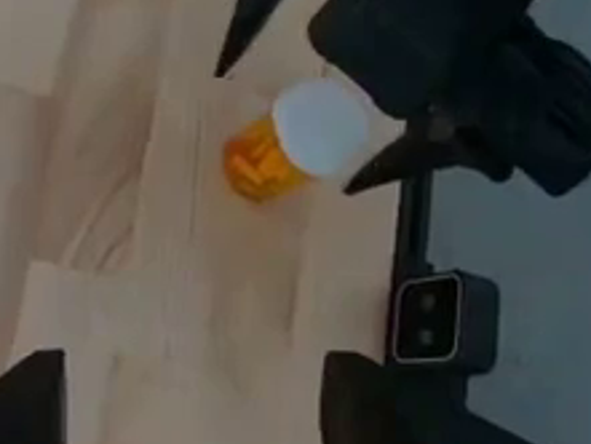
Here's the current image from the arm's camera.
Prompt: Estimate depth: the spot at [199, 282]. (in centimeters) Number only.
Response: 42.8

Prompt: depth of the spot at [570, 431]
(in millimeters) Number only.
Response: 1681

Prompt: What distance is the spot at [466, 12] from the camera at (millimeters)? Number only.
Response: 297

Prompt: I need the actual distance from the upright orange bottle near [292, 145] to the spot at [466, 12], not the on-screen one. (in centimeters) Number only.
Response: 11.8

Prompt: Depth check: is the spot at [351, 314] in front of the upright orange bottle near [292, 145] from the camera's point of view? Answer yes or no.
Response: no

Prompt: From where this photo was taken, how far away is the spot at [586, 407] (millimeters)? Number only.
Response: 1712

